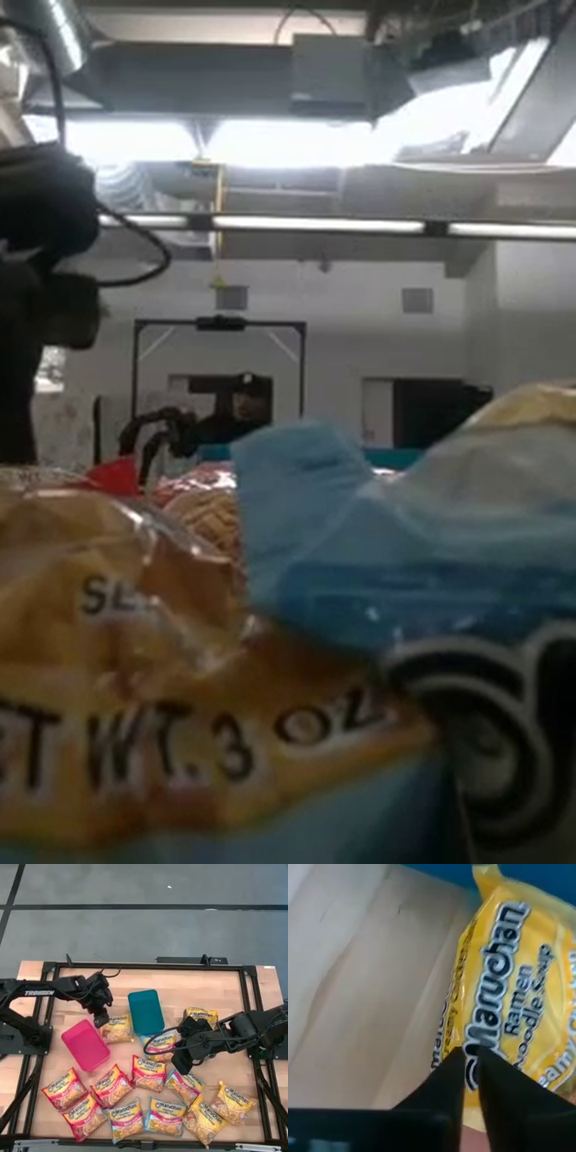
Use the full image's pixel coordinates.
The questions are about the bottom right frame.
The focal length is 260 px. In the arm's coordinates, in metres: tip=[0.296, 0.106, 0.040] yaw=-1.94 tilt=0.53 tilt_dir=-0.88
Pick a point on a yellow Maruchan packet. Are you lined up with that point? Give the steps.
Yellow Maruchan packet: pixel (538, 1000)
Where the gripper would land: (440, 1051)
Gap right in the picture ≈ 0.034 m
Gap up in the picture ≈ 0.025 m
Picture right, in the arm's axes = (cos(yaw), sin(yaw)) = (cos(-1.94), sin(-1.94)) = (-0.361, -0.933)
Picture up, in the arm's axes = (-sin(yaw), cos(yaw)) = (0.933, -0.361)
Move = gap right × picture right + gap up × picture up = 0.034 × (-0.361, -0.933) + 0.025 × (0.933, -0.361) = (0.011, -0.041) m
New position = tip + move = (0.296, 0.106) + (0.011, -0.041) = (0.307, 0.065) m
Length of the move = √(0.011² + (-0.041)²) = 0.042 m
Lined up (within 0.02 m)? 0.042 ≥ 0.02, so no
